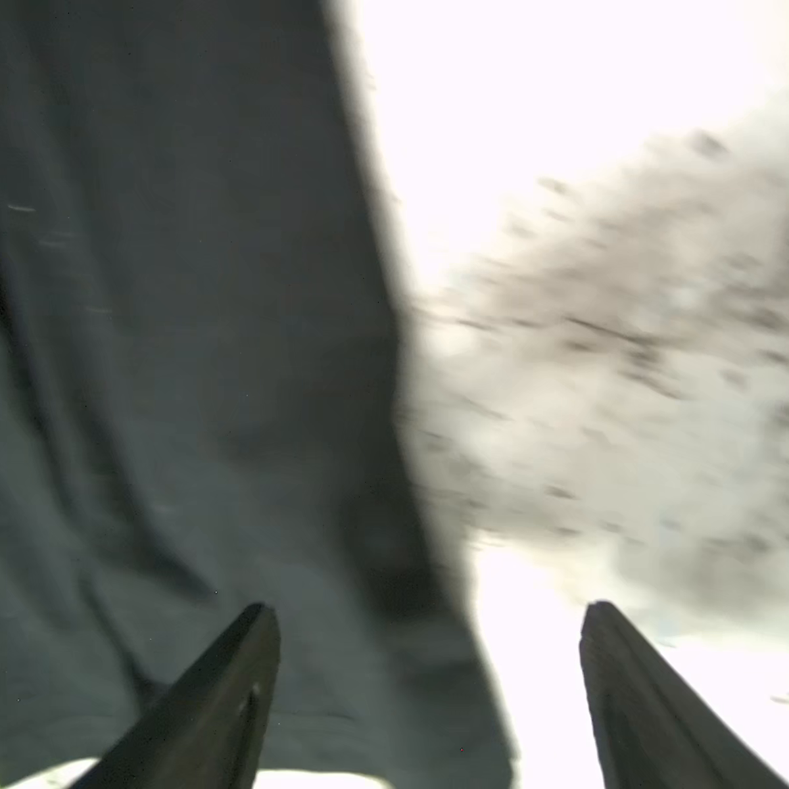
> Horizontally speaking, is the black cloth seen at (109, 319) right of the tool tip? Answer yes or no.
no
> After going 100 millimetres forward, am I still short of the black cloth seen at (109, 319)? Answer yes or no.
no
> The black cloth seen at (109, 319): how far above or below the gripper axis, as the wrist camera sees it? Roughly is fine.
Shift 48 millimetres up to line up.
